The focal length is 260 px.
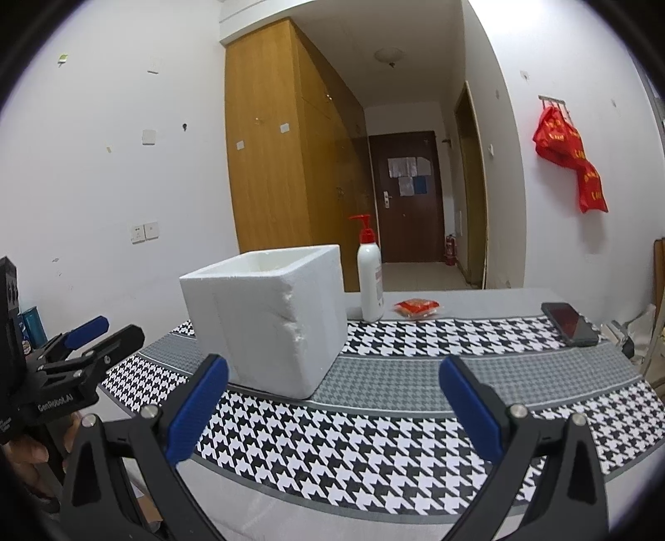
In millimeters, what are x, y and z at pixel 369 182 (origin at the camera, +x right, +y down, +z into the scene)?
(522, -1460, 3451)

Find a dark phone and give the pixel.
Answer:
(570,322)

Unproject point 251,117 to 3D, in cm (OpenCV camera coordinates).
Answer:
(-56.4, -114.8, 142.9)

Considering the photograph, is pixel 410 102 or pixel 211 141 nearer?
pixel 211 141

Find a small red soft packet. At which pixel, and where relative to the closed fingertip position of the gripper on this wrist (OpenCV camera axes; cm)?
(417, 308), offset (15.8, 1.0, 33.6)

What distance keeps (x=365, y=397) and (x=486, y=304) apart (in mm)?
360

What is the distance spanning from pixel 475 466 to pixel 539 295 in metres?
0.490

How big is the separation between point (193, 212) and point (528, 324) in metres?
1.632

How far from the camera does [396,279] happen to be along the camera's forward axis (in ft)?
10.432

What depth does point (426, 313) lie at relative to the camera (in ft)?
1.492

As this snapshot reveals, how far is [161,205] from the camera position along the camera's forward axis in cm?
111.1

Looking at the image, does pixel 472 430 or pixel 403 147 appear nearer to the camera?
pixel 472 430

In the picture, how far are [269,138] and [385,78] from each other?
2133mm

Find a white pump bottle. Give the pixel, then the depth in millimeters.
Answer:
[369, 279], 457 millimeters

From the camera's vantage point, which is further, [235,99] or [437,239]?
[437,239]

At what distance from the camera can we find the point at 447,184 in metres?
3.363

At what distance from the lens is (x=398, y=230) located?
12.563 ft

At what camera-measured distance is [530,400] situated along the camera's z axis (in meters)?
0.208

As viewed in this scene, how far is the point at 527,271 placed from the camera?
110.1cm

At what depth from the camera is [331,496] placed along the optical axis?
16.1cm
